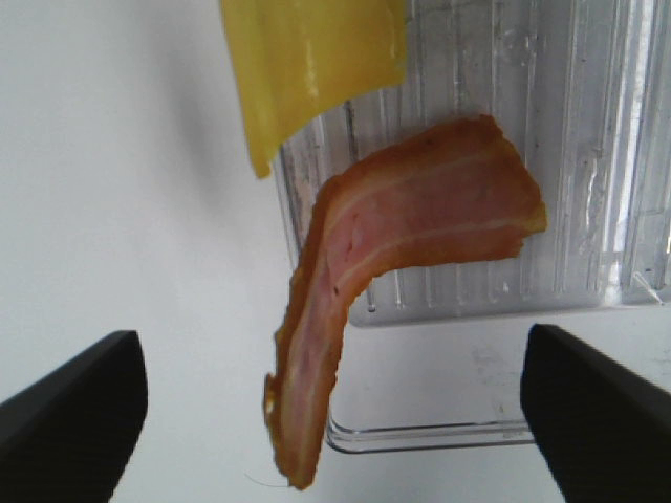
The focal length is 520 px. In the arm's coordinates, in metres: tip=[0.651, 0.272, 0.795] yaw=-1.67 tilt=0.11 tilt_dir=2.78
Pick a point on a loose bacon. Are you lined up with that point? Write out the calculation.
Loose bacon: pixel (409, 224)
Where the gripper would land: (334, 309)
Error right in the image ~ 0.023 m
Error up in the image ~ 0.008 m
Image right, in the arm's axes = (cos(yaw), sin(yaw)) = (cos(-1.67), sin(-1.67)) = (-0.099, -0.995)
Image up, in the arm's axes = (-sin(yaw), cos(yaw)) = (0.995, -0.099)
Move = error right * image right + error up * image up = 0.023 * (-0.099, -0.995) + 0.008 * (0.995, -0.099) = (0.006, -0.024) m
Goal = tip + move = (0.651, 0.272) + (0.006, -0.024) = (0.657, 0.248) m
Distance to move = sqrt(0.006**2 + (-0.024)**2) = 0.025 m
Lined up (within 0.02 m)? 0.025 >= 0.02, so no
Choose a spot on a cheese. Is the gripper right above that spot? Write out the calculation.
Cheese: pixel (305, 53)
Where the gripper would land: (334, 309)
Error right in the image ~ -0.009 m
Error up in the image ~ 0.064 m
Image right, in the arm's axes = (cos(yaw), sin(yaw)) = (cos(-1.67), sin(-1.67)) = (-0.099, -0.995)
Image up, in the arm's axes = (-sin(yaw), cos(yaw)) = (0.995, -0.099)
Move = error right * image right + error up * image up = -0.009 * (-0.099, -0.995) + 0.064 * (0.995, -0.099) = (0.065, 0.003) m
Goal = tip + move = (0.651, 0.272) + (0.065, 0.003) = (0.716, 0.275) m
Distance to move = sqrt(0.065**2 + 0.003**2) = 0.065 m
Lined up (within 0.02 m)? 0.065 >= 0.02, so no
